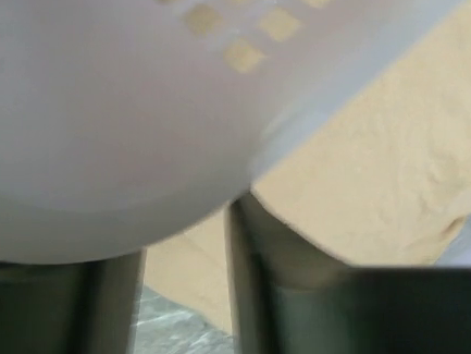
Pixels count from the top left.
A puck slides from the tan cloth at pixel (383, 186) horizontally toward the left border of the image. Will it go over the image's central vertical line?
yes
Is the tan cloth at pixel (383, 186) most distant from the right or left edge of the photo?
left
